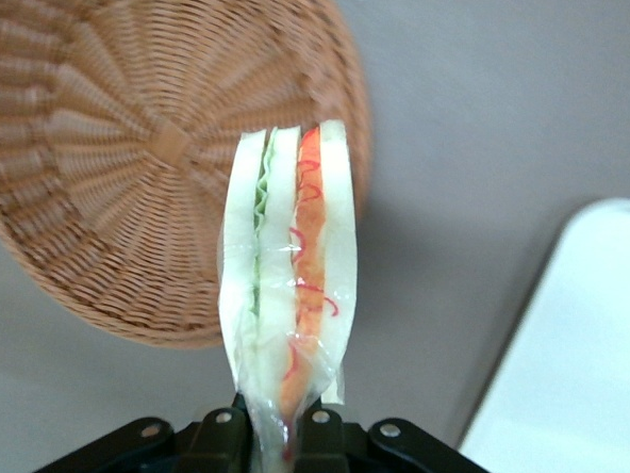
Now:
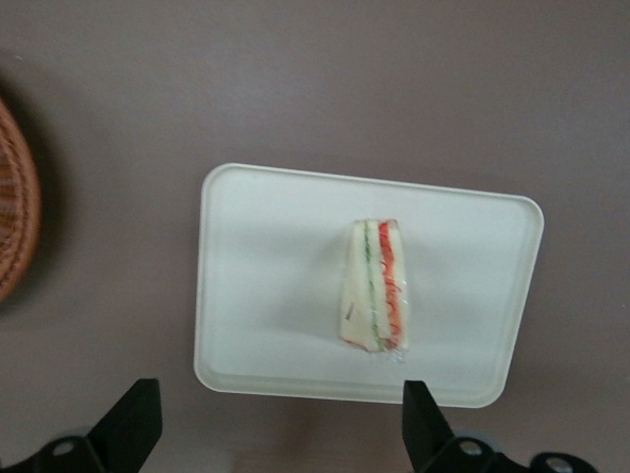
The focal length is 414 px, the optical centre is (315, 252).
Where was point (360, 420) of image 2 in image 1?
out of view
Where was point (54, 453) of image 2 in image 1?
on the gripper
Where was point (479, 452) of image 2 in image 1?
on the gripper
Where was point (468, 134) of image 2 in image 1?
out of view
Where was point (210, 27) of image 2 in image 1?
out of view
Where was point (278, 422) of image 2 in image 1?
out of view
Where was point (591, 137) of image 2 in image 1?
out of view
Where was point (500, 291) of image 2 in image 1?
out of view
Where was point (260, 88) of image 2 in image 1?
out of view
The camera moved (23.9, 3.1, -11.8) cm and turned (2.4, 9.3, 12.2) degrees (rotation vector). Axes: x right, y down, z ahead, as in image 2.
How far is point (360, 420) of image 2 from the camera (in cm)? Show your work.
Match in image 1: out of view, so can't triangulate
Depth by eye ≈ 52.1 cm
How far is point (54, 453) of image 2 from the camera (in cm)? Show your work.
Match in image 1: it moves with the camera, so can't triangulate
Depth by eye ≈ 10.1 cm
